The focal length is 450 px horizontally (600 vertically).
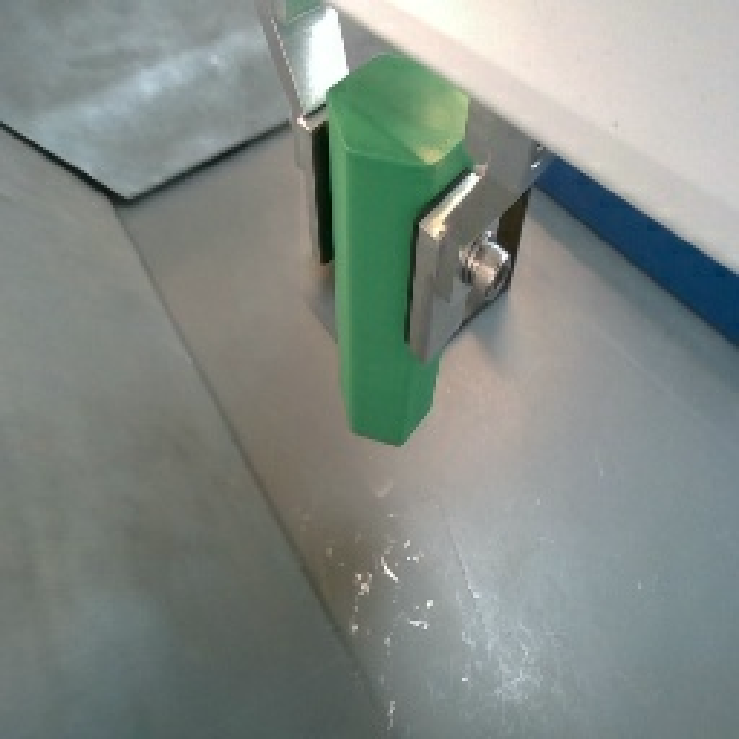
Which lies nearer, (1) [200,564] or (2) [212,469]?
(1) [200,564]

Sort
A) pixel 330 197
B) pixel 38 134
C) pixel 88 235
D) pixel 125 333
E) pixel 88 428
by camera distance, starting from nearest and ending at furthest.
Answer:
pixel 330 197 < pixel 88 428 < pixel 125 333 < pixel 88 235 < pixel 38 134

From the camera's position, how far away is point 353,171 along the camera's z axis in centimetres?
11.1

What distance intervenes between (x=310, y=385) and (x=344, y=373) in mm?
156

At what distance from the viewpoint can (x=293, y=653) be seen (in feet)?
0.655

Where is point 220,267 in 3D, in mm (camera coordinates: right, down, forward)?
(-117, -64, 376)

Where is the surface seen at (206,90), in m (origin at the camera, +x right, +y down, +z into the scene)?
(-0.154, -0.208, 0.445)

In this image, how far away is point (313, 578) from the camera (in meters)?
0.248

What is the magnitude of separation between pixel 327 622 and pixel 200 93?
397 mm

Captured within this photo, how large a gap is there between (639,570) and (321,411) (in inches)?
7.78

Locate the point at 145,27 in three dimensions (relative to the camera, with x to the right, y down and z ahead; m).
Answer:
(-0.206, -0.246, 0.427)

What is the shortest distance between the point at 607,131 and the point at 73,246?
355 millimetres

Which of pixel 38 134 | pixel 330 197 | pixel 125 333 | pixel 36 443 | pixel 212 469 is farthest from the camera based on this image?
pixel 38 134

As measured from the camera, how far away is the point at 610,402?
0.979ft

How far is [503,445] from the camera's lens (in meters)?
0.285

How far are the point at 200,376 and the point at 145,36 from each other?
0.282 m

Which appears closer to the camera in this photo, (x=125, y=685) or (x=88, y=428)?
(x=125, y=685)

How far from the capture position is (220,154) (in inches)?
17.82

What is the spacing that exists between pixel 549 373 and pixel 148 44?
42.5 cm

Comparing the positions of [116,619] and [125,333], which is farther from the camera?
[125,333]

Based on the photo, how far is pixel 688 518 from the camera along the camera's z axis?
0.258 m

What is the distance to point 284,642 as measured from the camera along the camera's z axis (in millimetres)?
201

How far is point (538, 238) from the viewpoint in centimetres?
38.1
